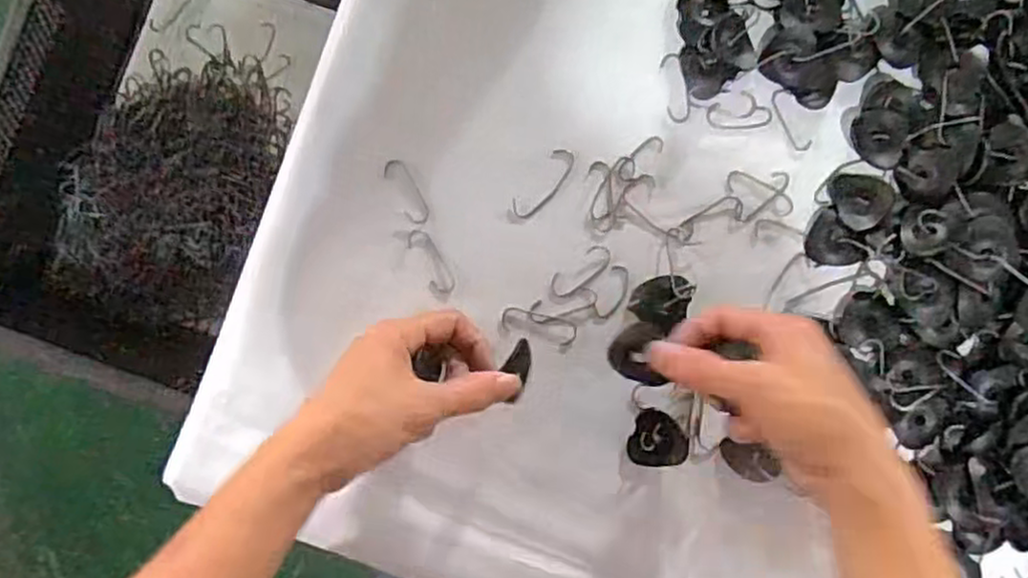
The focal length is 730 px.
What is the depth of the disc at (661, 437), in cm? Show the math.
Opposite edges: (626, 441), (689, 441)
Actual span ≈ 3.7 cm
Span in the image = 689 − 626 = 63 px
Depth = focal length × actual span ÷ span in the image = 730 × 3.7 ÷ 63 = 42.9 cm
